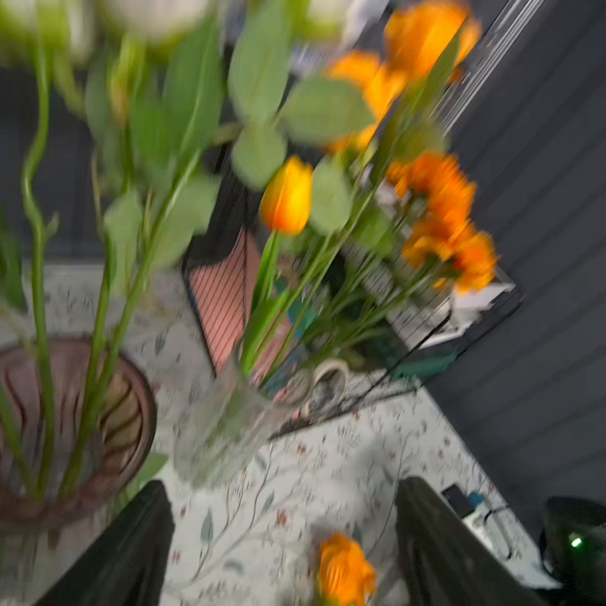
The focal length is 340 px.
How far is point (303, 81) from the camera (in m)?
0.191
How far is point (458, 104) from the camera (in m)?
0.598
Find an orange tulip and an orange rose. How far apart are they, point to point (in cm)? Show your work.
Orange tulip: at (286, 203), depth: about 23.3 cm
Orange rose: at (383, 93), depth: about 23.2 cm
Offset across the image: about 9.6 cm
Depth offset = 23.3 - 23.2 = 0.1 cm
Total distance = sqrt(offset across the image^2 + depth offset^2) = sqrt(9.6^2 + 0.1^2) = 9.6 cm
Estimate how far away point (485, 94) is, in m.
0.581
